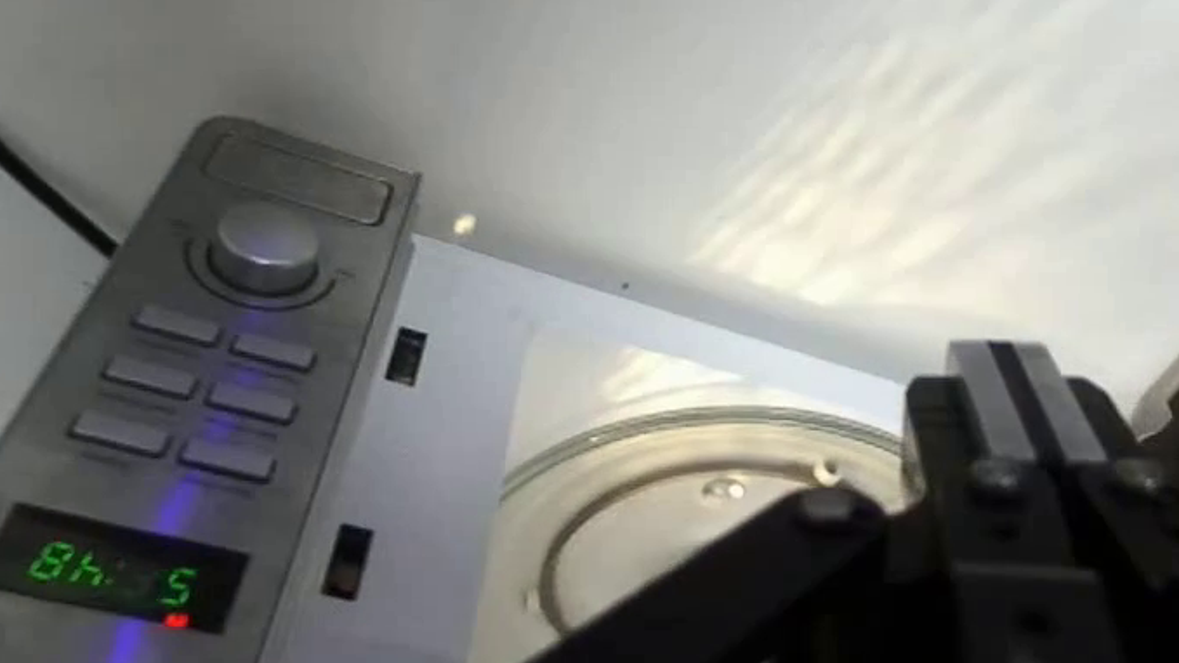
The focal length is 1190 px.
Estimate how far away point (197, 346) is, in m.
0.344
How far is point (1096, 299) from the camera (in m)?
0.516
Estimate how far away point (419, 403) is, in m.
0.397
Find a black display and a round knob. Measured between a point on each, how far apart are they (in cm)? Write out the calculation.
Black display: pixel (61, 559), depth ~ 28.0 cm
Round knob: pixel (263, 250), depth ~ 36.9 cm
Difference across the image ~ 7.6 cm
Depth difference = 36.9 - 28.0 = 8.9 cm
Distance = sqrt(difference across the image**2 + depth difference**2) = sqrt(7.6**2 + 8.9**2) = 11.7 cm
